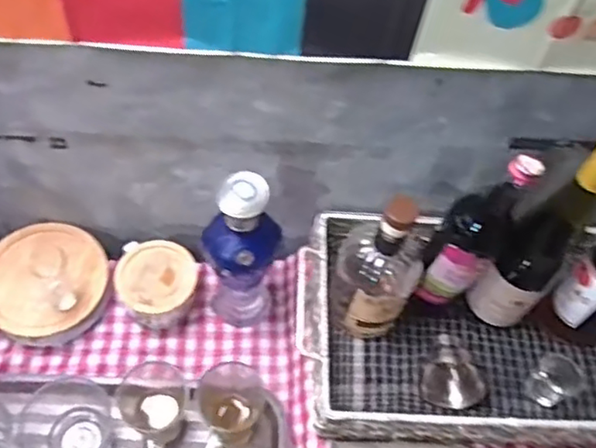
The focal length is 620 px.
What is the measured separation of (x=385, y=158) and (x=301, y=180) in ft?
0.344

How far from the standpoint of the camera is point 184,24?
54.0cm

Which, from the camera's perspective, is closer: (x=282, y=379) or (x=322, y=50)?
(x=322, y=50)

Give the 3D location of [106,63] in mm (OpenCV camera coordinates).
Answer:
(-184, -153, 576)

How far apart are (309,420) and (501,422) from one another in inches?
8.22

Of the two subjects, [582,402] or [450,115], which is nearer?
[450,115]

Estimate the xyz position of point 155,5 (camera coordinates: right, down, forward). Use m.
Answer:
(-0.124, -0.190, 0.522)

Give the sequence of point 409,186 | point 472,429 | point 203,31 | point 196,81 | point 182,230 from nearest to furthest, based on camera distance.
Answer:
point 203,31, point 196,81, point 472,429, point 409,186, point 182,230

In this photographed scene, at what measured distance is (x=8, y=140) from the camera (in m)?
0.665

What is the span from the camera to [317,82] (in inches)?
23.82

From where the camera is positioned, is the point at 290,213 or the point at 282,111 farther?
the point at 290,213

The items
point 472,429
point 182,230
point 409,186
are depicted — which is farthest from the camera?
point 182,230

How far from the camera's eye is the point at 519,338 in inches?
31.06

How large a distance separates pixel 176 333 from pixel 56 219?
0.220 m

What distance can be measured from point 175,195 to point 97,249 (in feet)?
0.451

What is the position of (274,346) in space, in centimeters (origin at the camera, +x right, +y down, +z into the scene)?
(-3.1, 15.7, 80.5)

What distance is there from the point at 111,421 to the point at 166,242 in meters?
0.225

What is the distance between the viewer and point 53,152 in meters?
0.687

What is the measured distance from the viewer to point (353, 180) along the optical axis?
763 mm

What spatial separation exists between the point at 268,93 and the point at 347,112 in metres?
0.085

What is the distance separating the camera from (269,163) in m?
0.719

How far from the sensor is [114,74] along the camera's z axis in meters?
0.591

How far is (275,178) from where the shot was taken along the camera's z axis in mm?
738
